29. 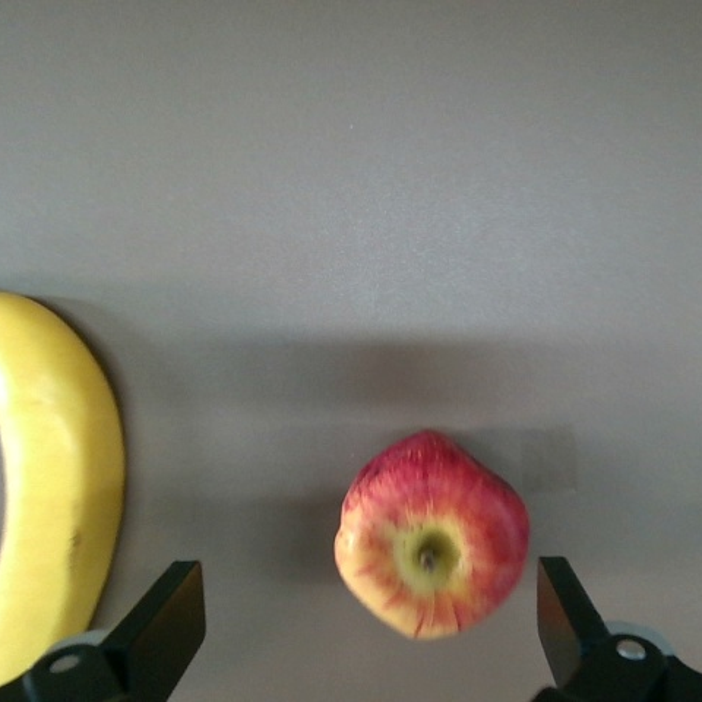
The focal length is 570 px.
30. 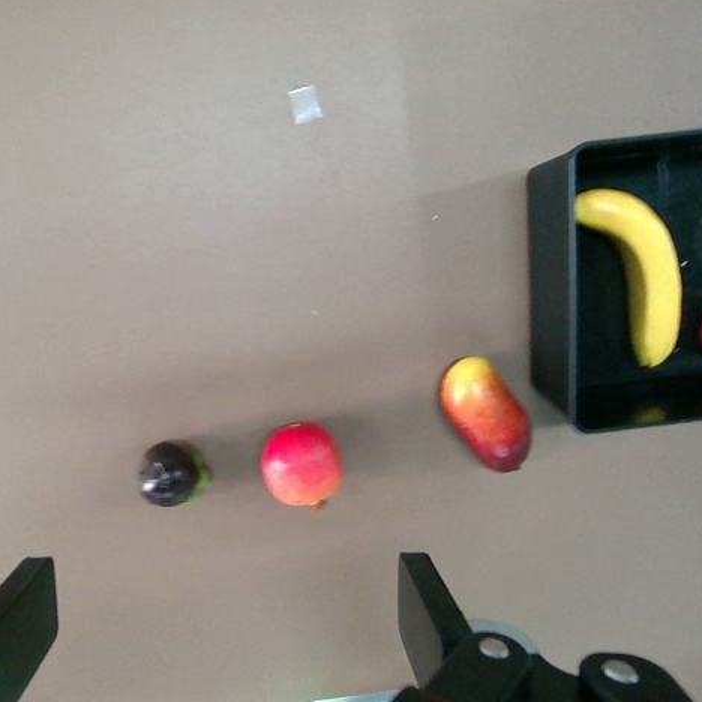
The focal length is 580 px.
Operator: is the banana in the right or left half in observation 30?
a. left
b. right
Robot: b
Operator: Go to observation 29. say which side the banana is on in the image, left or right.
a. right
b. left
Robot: b
